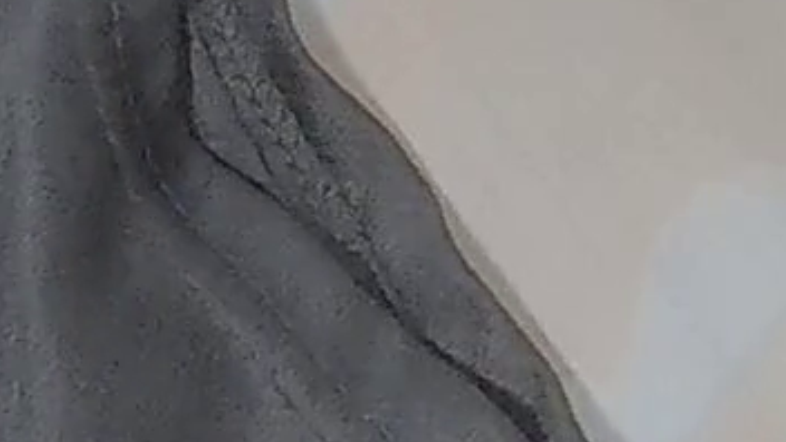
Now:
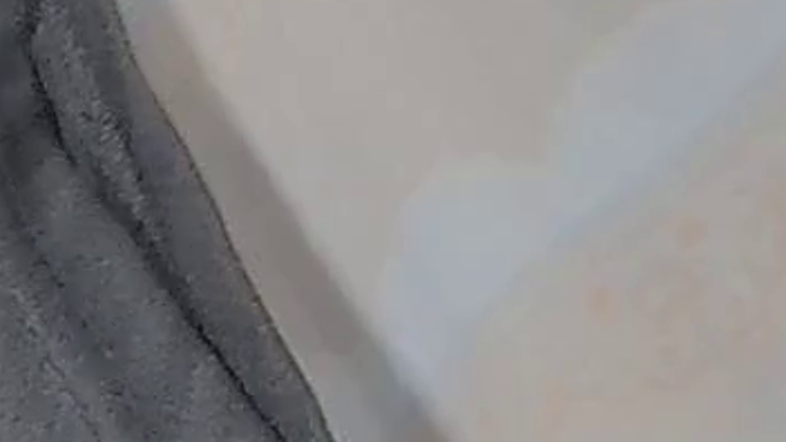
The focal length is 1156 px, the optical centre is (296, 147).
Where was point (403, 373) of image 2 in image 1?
[671, 405]
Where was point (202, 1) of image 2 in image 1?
out of view
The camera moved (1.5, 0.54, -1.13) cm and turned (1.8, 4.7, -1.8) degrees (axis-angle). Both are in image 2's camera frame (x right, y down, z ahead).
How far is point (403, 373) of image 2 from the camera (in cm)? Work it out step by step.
Same point in image 1: (671, 405)
Lens distortion: too large to triangulate
Estimated depth ≈ 11.9 cm
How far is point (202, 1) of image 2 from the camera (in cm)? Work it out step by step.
Same point in image 1: out of view, so can't triangulate
Estimated depth ≈ 15.9 cm
